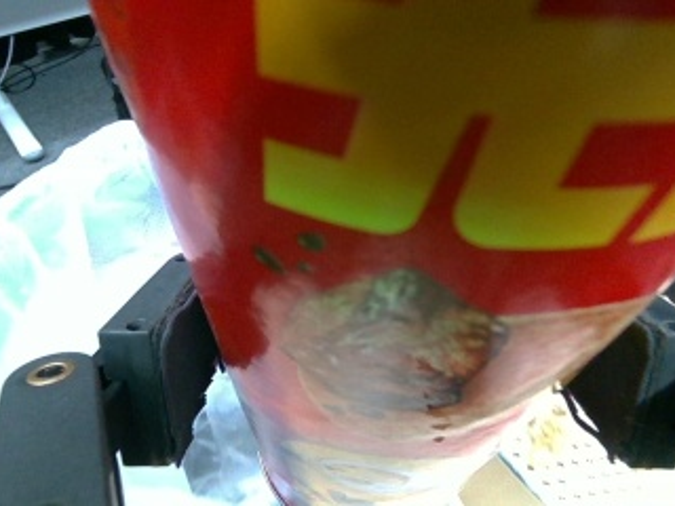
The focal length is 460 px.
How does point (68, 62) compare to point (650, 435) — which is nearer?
point (650, 435)

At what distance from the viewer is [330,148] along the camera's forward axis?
0.04 metres

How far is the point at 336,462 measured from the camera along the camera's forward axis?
0.08 metres

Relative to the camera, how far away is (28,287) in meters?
0.23

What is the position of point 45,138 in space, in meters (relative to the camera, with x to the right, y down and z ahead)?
(-1.077, -0.424, 1.682)

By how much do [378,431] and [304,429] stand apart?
0.01 meters

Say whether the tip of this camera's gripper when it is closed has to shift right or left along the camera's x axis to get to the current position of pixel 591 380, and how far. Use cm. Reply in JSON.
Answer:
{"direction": "right", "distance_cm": 3.8}

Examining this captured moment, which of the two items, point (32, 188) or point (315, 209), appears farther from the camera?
point (32, 188)

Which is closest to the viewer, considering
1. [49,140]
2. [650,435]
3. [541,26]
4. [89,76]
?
[541,26]

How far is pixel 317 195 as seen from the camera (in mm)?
39

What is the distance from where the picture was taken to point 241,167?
0.04m

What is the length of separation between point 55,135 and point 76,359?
196.1 centimetres

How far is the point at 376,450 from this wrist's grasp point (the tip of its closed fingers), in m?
0.05

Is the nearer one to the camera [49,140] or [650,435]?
[650,435]

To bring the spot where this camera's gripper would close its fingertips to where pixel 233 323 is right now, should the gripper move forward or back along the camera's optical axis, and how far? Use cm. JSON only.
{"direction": "back", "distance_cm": 5.2}

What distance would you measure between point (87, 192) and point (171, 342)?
0.22 metres

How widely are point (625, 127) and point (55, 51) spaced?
8.008 ft

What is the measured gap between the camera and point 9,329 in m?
0.22

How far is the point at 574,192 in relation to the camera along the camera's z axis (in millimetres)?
36

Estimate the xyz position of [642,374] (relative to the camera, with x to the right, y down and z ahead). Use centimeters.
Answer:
(4.9, 2.0, 7.3)

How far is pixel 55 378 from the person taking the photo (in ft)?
0.21

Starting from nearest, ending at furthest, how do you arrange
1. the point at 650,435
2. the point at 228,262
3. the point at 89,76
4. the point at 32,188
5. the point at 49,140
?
1. the point at 228,262
2. the point at 650,435
3. the point at 32,188
4. the point at 49,140
5. the point at 89,76

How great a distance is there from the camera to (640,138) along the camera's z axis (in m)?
0.03

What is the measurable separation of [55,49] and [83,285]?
2.17 meters

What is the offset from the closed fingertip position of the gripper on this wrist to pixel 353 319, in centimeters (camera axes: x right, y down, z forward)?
(-0.8, 0.0, -6.4)

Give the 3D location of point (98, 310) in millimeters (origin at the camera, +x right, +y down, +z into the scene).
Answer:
(-142, 34, 270)

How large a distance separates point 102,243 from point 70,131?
1728 mm
